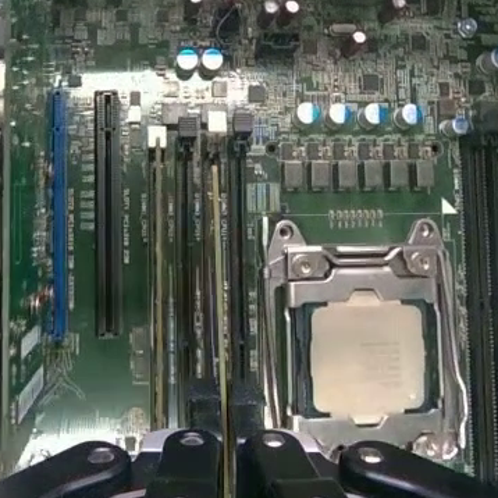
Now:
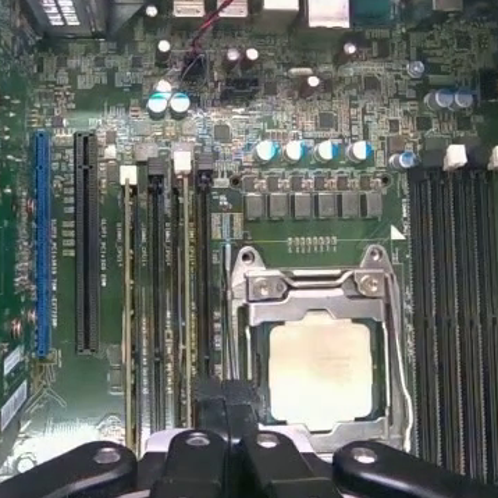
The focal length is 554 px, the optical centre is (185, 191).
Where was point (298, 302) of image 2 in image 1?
[342, 281]
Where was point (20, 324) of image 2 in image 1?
[38, 301]
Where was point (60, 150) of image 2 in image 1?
[78, 112]
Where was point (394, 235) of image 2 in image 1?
[445, 209]
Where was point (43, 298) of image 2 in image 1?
[59, 276]
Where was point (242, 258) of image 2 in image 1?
[280, 232]
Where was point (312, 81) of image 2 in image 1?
[358, 37]
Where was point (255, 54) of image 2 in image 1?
[295, 7]
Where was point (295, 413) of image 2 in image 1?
[340, 405]
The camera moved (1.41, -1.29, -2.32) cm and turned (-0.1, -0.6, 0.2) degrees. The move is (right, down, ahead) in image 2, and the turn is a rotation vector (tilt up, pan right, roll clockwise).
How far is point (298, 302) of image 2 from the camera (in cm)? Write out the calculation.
Match in image 1: (342, 281)
Lens distortion: small
With the camera's turn undone = (342, 281) rotated by (0.1, 0.6, -0.2) degrees = (349, 280)
Shift in x = 349 - 298 = 51 px
Pixels from centre = 349 - 185 = 164 px
Depth = (focal length × move right - pixels from centre × move ahead) / shift = (554 × 1.41 - 164 × (-2.32)) / 51 = (781.14 - (-380.48)) / 51 = 1161.62 / 51 = 22.8 cm
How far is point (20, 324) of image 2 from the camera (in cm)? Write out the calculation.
Match in image 1: (38, 301)
Lens distortion: small
With the camera's turn undone = (38, 301) rotated by (0.1, 0.6, -0.2) degrees = (45, 300)
Shift in x = 45 - 20 = 25 px
Pixels from centre = 45 - 185 = -140 px
Depth = (focal length × move right - pixels from centre × move ahead) / shift = (554 × 1.41 - (-140) × (-2.32)) / 25 = (781.14 - 324.8) / 25 = 456.34 / 25 = 18.3 cm
